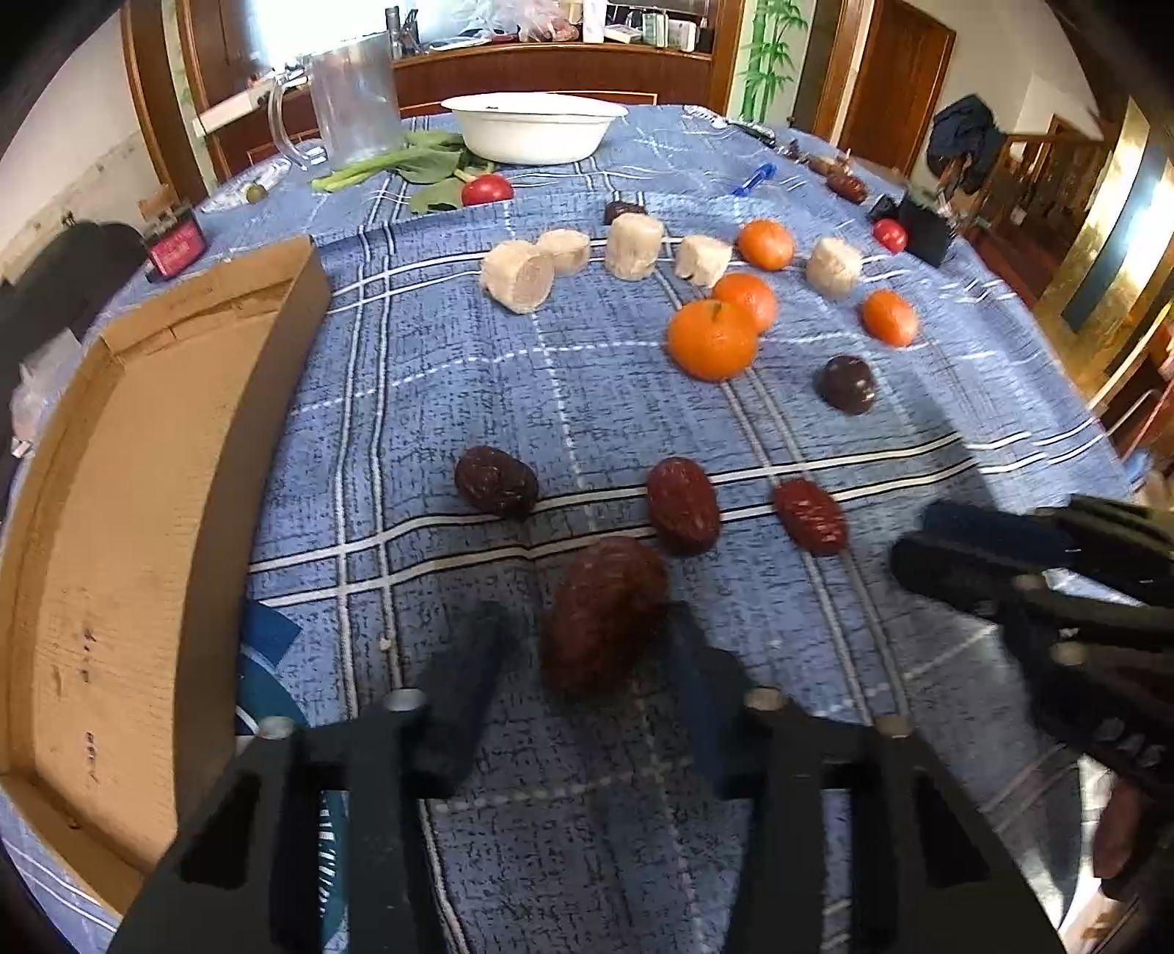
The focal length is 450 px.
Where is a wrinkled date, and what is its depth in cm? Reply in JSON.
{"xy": [604, 613], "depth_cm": 10.7}
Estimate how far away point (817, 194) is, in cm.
29.5
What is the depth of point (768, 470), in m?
0.156
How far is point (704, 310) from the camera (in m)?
0.161
